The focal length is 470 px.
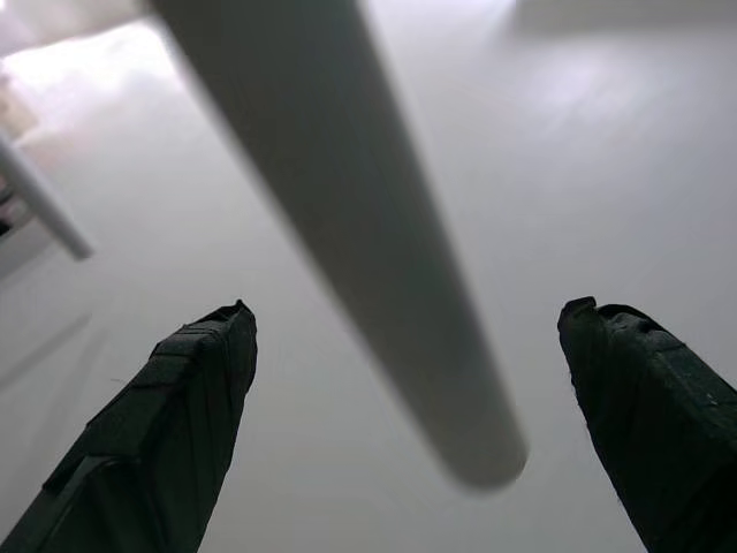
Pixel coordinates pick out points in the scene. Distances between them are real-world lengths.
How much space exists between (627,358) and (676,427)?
0.55 inches

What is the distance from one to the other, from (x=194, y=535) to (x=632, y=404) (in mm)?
75

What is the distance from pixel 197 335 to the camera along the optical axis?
8.5 centimetres

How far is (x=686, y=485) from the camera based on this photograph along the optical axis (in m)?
0.067

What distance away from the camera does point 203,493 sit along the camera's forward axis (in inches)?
3.00

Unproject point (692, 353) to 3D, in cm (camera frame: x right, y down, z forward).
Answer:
(5.4, 1.3, 7.7)

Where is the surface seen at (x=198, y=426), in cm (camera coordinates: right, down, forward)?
(-2.7, 2.5, 7.5)

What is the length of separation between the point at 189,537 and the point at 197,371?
25 millimetres

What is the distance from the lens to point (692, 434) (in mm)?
65

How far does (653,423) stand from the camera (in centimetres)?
7.4

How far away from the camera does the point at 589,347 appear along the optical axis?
0.092 metres

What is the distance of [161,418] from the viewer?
2.56 inches

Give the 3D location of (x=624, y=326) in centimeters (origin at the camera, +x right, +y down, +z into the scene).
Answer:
(4.7, 1.0, 8.4)

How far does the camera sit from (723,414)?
0.064m

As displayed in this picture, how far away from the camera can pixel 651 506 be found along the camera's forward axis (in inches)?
2.94
